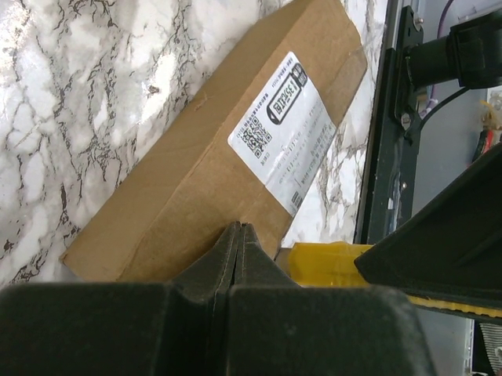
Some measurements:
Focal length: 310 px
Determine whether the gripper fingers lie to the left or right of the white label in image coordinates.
Left.
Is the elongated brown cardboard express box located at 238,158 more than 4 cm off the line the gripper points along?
Nope.
